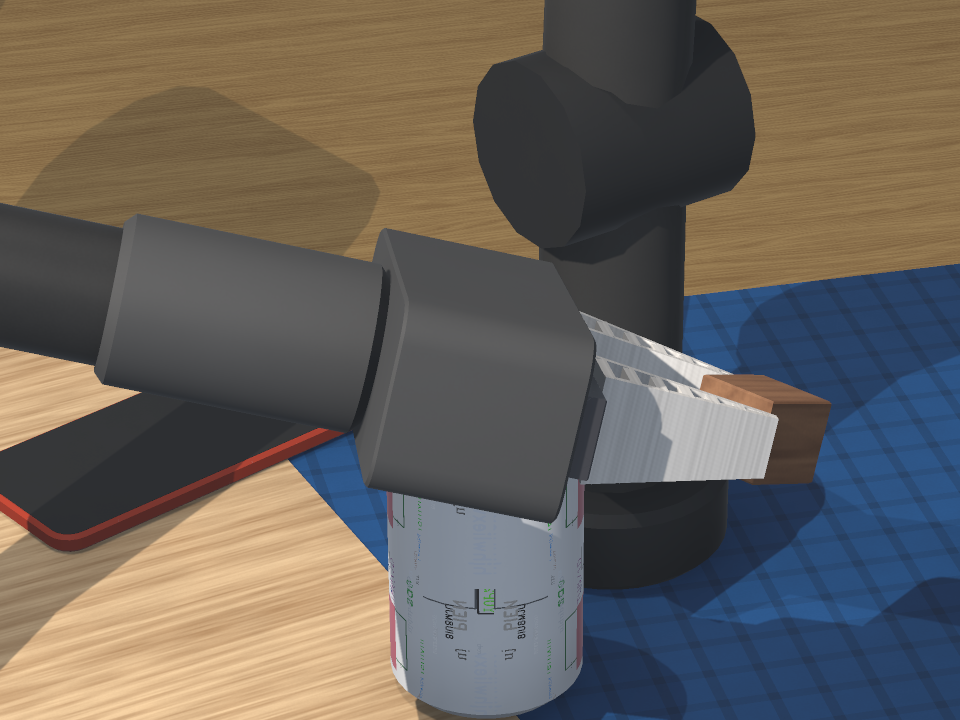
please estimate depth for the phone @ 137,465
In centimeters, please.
145 centimetres

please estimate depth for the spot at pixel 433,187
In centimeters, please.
339 centimetres

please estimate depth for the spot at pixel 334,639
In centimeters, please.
135 centimetres

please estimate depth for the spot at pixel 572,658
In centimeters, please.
131 centimetres

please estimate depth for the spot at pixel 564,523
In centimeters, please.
127 centimetres

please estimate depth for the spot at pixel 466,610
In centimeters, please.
127 centimetres

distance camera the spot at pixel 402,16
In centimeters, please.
374 centimetres

